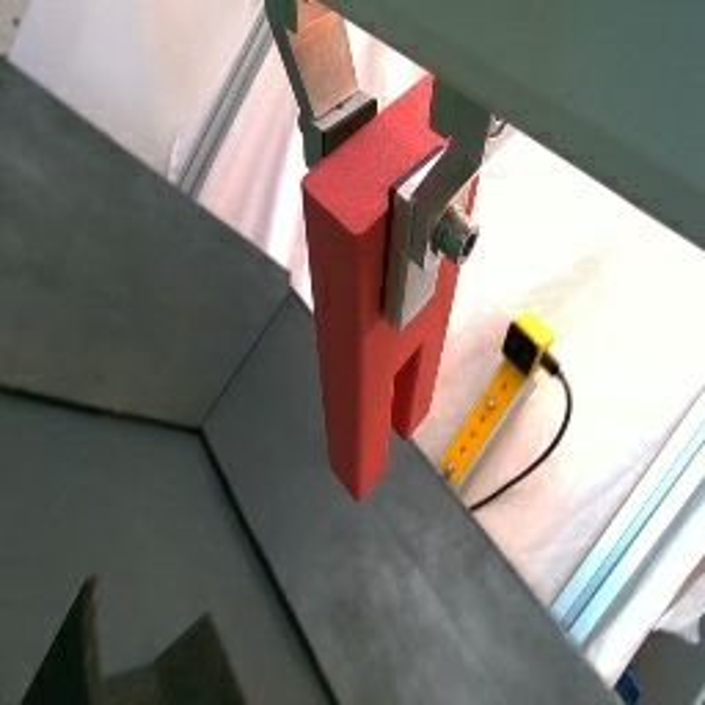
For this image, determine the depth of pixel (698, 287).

50.3 centimetres

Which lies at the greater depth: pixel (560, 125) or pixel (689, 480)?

pixel (689, 480)

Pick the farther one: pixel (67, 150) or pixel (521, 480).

pixel (521, 480)

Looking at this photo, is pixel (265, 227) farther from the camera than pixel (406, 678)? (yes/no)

yes

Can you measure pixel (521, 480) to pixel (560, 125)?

52.7 centimetres

